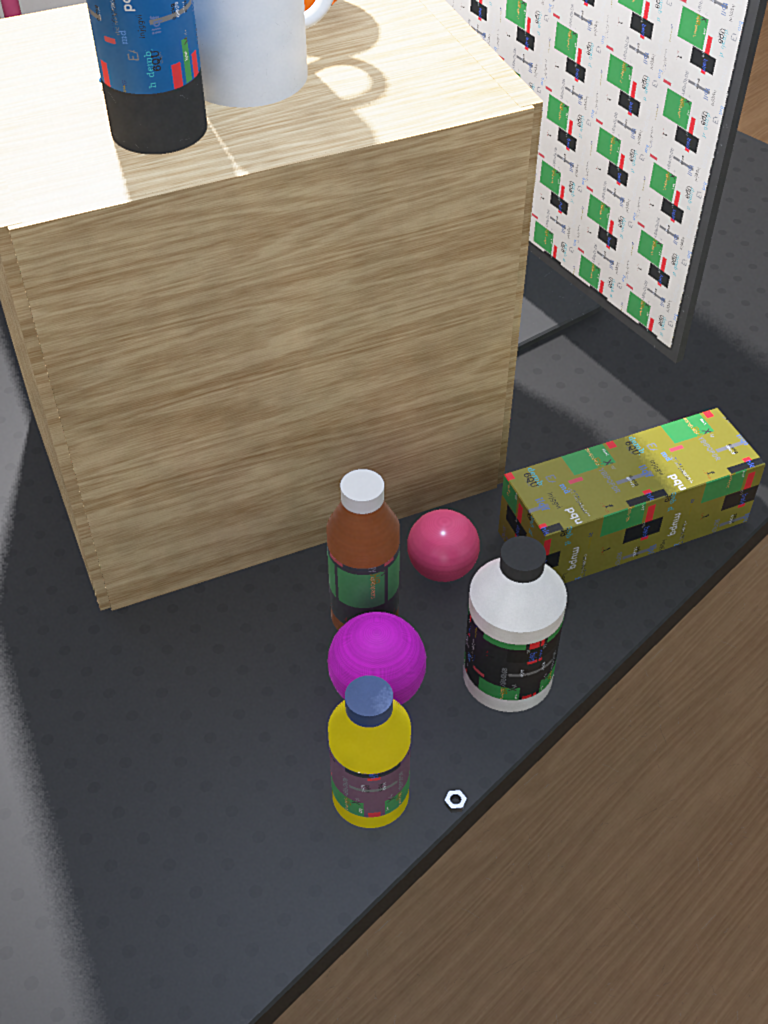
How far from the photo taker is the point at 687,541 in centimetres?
100.9

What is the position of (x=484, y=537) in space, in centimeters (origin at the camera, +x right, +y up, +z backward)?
(8.2, -2.1, -101.3)

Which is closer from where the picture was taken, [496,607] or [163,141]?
[163,141]

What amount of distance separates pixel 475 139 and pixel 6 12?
1476 mm

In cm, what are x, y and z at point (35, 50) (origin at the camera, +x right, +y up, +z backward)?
(-23.5, 31.1, -83.5)

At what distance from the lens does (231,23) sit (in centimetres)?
74.5

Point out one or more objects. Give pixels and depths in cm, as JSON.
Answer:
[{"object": "ball", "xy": [443, 545], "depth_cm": 94.2}, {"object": "bottle", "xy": [514, 627], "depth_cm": 82.8}]

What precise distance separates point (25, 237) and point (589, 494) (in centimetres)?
45.9

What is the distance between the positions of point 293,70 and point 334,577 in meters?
0.349

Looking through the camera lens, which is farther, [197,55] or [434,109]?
[434,109]

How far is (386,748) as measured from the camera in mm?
776

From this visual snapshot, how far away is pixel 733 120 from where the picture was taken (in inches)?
34.10

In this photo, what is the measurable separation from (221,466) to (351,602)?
0.138 m

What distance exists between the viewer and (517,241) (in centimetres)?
86.1

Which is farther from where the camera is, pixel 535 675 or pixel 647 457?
pixel 647 457

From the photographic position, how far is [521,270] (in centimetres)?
88.7

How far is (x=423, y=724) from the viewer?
0.894 metres

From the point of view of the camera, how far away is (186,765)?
2.861ft
